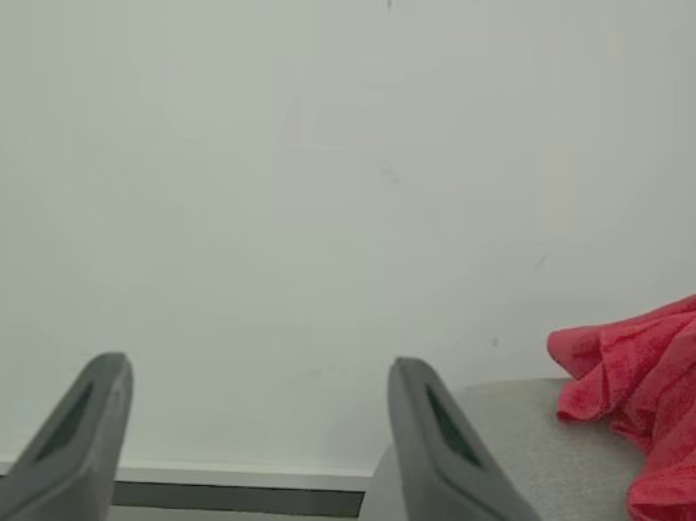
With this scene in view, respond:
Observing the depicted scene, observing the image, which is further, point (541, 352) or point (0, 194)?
point (541, 352)

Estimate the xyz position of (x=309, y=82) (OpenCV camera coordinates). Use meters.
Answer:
(-0.039, -0.168, 0.647)

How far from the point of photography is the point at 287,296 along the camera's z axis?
2.349 ft

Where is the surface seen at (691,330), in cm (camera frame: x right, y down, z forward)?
(17.1, 3.6, 34.7)

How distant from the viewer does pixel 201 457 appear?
78.0 cm

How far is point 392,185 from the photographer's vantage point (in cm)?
68.4

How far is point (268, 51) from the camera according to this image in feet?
2.085

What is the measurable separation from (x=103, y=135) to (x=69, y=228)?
0.107 metres

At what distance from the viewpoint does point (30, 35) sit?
0.616 meters

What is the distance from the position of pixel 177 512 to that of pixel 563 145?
2.008 ft

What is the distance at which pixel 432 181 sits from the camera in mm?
684

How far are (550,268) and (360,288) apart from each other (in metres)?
0.199

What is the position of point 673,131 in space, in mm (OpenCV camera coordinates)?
(309, -122, 682)

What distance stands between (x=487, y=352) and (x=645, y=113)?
11.17 inches

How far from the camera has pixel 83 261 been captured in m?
0.689

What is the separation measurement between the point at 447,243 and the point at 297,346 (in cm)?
19.8

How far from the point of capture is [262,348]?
736 mm

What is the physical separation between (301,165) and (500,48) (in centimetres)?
21.2

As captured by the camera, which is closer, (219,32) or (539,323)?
(219,32)

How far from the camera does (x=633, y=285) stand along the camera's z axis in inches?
28.94

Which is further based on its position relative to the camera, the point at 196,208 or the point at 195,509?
the point at 195,509
